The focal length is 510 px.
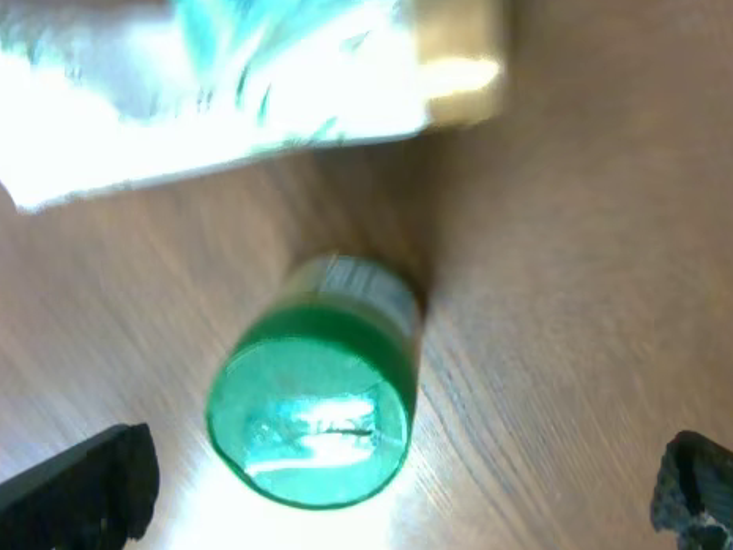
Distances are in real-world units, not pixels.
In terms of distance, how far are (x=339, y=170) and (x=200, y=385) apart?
0.131 meters

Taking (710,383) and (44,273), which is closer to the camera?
(710,383)

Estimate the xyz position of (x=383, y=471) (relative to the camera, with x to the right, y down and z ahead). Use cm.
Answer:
(0.6, 6.2, 16.0)

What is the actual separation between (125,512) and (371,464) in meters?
0.084

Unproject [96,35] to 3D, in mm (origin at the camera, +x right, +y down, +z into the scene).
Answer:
(-100, -89, 194)

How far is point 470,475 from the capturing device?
261mm

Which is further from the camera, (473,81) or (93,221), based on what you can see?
(93,221)

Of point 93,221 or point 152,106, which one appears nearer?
point 152,106

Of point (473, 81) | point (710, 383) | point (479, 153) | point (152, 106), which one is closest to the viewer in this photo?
point (473, 81)

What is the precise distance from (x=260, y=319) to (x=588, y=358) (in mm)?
151

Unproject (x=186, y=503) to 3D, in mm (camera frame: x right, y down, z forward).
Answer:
(-100, 128, 291)

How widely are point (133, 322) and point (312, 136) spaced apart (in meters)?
0.144

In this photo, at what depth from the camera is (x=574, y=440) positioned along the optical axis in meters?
0.246

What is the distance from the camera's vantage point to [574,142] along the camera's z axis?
0.659 feet

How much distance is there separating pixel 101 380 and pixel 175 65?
0.169 metres

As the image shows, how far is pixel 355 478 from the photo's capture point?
0.162m

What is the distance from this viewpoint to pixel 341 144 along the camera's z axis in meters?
0.213

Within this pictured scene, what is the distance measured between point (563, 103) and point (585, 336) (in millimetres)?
103

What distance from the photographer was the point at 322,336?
15.4 centimetres

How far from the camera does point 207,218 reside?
0.232 m

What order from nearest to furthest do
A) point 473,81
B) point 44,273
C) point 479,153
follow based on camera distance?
point 473,81 → point 479,153 → point 44,273

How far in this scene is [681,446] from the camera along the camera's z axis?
0.089 meters

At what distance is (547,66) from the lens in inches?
7.59
